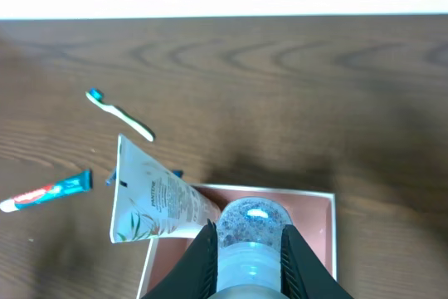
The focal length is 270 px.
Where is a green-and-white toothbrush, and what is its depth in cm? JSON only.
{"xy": [95, 95], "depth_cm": 51.3}
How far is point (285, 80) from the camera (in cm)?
45.2
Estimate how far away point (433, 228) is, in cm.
32.7
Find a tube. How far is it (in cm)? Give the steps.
Position in the image: (76, 183)
Edges: (3, 211), (91, 178)
Size in pixels = √((91 - 3)² + (211 - 178)²) = 94 px
Physical size ≈ 15.7 cm
Depth = focal length × physical size / size in pixels = 270 × 15.7 / 94 = 45.1 cm
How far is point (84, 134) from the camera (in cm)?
48.5
